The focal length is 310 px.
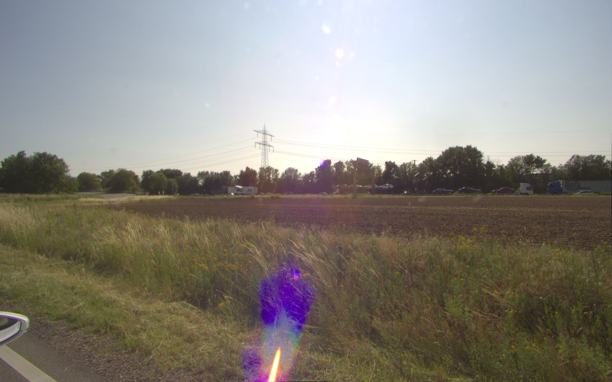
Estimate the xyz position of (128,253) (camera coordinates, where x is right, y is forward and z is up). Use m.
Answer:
(-4.11, 7.23, -1.27)

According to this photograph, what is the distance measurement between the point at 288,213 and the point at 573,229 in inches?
491

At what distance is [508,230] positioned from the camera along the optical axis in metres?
9.76

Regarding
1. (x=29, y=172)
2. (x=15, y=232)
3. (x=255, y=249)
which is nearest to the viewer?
(x=255, y=249)

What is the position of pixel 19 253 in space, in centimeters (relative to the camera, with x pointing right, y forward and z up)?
(-802, 875, -153)

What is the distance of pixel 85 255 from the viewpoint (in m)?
7.99

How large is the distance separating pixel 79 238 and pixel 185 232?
3.77 meters

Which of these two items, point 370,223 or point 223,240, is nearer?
point 223,240

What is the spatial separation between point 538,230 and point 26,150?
319 ft

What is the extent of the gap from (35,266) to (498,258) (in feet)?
29.3

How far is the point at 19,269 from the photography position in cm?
664

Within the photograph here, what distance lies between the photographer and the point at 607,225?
10.7 meters

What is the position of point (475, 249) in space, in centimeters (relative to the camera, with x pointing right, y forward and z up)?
(295, 546, -88)

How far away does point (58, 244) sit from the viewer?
9.15 metres

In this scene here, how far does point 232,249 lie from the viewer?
7.07 metres

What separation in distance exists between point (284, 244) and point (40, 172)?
90.5 metres

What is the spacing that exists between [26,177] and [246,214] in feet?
271

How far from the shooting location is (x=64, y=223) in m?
11.9

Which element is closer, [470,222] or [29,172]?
[470,222]

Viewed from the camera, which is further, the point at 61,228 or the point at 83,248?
the point at 61,228

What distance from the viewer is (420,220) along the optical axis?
42.3 ft

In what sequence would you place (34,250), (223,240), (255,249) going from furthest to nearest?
(34,250)
(223,240)
(255,249)

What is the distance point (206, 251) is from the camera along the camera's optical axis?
6498 millimetres
